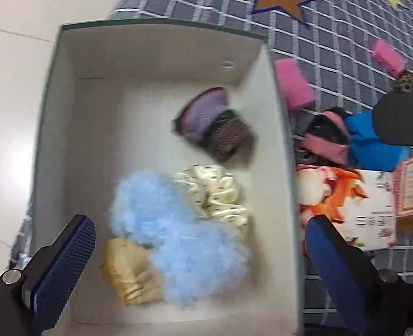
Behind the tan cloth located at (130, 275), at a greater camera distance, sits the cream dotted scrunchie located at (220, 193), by 53 mm.
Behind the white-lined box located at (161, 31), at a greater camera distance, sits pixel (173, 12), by 105 mm.
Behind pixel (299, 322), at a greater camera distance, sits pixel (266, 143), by 64 mm.
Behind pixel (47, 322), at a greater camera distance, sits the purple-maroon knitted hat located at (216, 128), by 199 mm.
